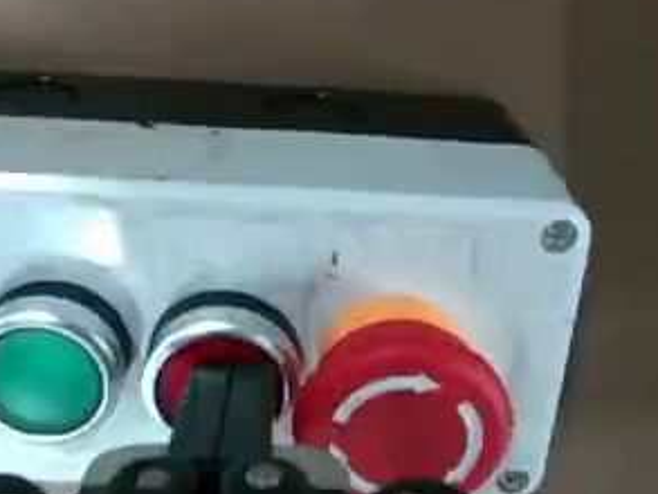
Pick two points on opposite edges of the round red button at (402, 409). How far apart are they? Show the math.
Physical size ≈ 3.7 cm
Endpoints: (332, 348), (484, 481)
Apparent size = sqrt((484 - 332)^2 + (481 - 348)^2) = 202 px
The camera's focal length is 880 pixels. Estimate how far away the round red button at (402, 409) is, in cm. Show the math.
Distance from the camera = focal length * physical size / apparent size = 880 * 3.7 / 202 = 16.1 cm
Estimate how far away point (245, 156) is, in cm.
17.5
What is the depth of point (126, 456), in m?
0.121
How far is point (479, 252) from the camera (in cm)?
16.5
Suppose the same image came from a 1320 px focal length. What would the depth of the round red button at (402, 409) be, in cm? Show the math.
Distance from the camera = focal length * physical size / apparent size = 1320 * 3.7 / 202 = 24.2 cm
